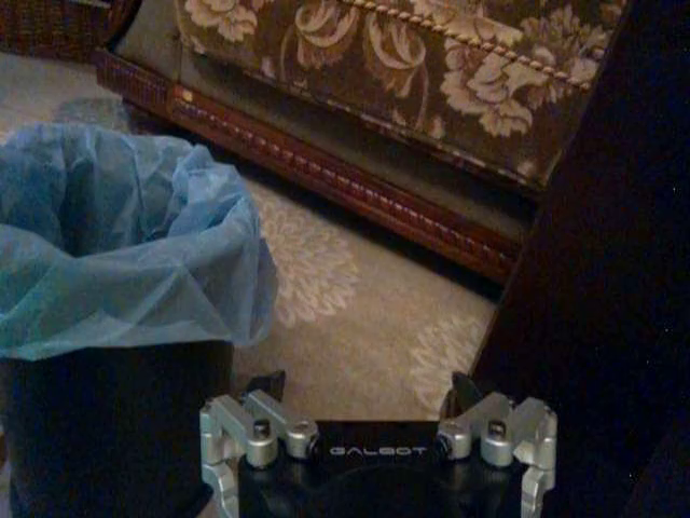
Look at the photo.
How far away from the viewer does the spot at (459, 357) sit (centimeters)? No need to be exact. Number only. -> 76
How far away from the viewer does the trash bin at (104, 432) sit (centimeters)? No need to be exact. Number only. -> 32
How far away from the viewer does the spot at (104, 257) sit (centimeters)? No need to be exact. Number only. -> 26
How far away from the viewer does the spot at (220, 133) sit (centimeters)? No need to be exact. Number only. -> 96
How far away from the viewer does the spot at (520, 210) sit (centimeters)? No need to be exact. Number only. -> 82
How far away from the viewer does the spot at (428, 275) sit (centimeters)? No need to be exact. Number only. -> 96
